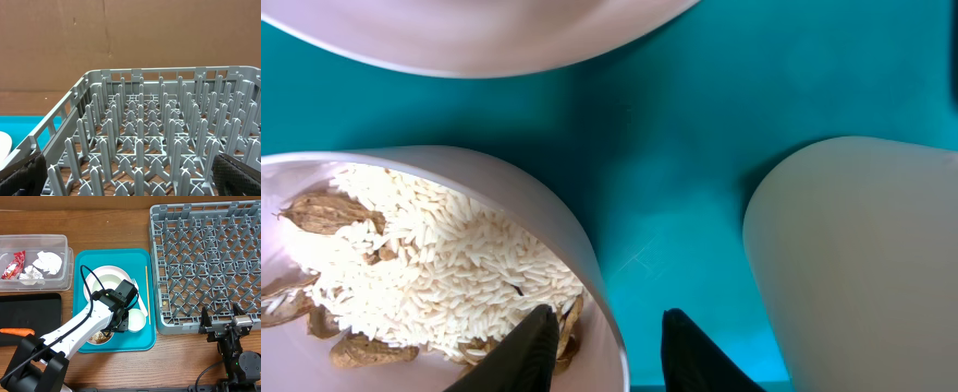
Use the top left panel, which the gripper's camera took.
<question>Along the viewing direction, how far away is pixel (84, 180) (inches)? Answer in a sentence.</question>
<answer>From the lens, pixel (84, 180) is about 11.0 inches away.</answer>
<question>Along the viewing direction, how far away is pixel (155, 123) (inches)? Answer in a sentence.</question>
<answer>From the lens, pixel (155, 123) is about 15.3 inches away.</answer>
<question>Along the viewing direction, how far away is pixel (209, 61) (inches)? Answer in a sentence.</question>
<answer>From the lens, pixel (209, 61) is about 22.0 inches away.</answer>
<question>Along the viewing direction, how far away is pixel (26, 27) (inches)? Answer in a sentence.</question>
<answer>From the lens, pixel (26, 27) is about 23.0 inches away.</answer>
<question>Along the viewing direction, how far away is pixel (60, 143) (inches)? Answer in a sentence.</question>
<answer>From the lens, pixel (60, 143) is about 12.9 inches away.</answer>
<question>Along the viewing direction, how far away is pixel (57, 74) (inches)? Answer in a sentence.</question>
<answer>From the lens, pixel (57, 74) is about 25.3 inches away.</answer>
